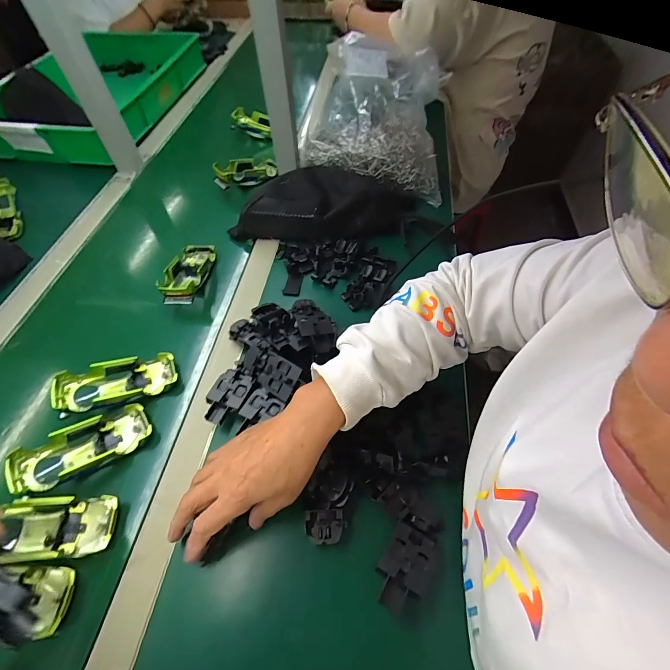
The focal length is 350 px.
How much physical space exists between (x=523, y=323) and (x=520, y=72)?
2.908ft

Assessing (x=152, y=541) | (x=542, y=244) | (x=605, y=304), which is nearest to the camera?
(x=605, y=304)

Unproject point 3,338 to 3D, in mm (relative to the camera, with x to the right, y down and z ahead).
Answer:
(-480, 6, 509)

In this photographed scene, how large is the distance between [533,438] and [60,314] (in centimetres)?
63.5

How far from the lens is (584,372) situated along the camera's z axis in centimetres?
23.3

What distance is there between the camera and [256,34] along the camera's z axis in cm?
53.5

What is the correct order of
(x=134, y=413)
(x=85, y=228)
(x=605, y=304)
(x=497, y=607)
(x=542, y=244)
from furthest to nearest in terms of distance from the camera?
(x=85, y=228), (x=134, y=413), (x=542, y=244), (x=497, y=607), (x=605, y=304)

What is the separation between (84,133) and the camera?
696 mm

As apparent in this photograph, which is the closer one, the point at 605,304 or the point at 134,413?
the point at 605,304

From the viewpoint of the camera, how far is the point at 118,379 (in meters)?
0.459

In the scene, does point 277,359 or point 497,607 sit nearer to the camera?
point 497,607

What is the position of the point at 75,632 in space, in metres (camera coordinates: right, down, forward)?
(-0.242, 0.278, 0.328)

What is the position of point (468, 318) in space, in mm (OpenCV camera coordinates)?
(125, -15, 329)

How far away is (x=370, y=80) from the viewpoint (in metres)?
0.651

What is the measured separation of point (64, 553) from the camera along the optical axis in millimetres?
349

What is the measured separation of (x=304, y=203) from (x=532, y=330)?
1.383 ft

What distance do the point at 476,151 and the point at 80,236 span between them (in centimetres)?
96.4

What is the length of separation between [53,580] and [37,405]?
0.713 feet

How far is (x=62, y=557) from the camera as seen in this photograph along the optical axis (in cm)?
34.3

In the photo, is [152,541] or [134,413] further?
[134,413]

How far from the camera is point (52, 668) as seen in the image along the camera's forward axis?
31.0 centimetres

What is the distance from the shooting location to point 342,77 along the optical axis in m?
0.654

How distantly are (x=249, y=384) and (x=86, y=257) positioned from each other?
42.9 centimetres
